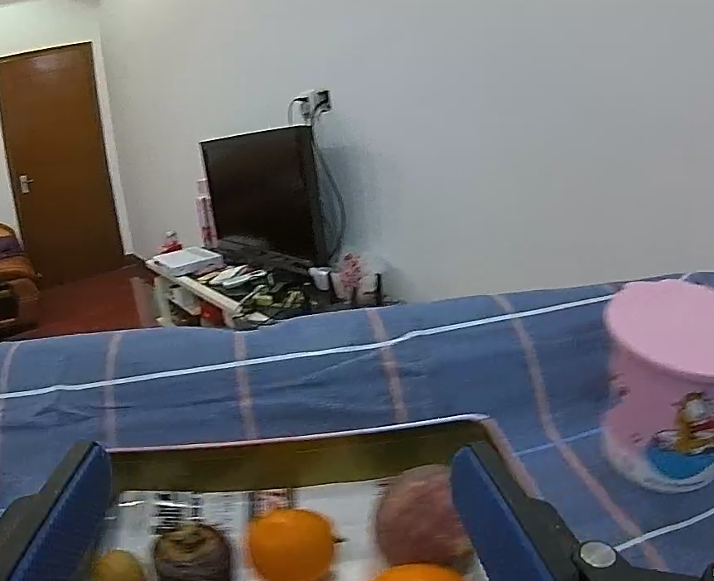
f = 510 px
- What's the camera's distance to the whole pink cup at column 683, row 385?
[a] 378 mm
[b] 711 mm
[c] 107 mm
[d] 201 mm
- d
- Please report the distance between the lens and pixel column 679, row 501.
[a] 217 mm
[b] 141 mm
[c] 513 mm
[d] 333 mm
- a
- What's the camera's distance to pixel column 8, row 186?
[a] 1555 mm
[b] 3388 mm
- b
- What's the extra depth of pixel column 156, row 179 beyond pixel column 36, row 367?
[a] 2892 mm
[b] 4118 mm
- a
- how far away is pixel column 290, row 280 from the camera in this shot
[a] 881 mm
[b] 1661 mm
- b
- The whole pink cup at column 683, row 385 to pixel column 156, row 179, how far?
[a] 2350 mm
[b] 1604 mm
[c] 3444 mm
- c
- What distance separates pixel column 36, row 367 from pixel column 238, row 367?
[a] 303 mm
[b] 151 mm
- b
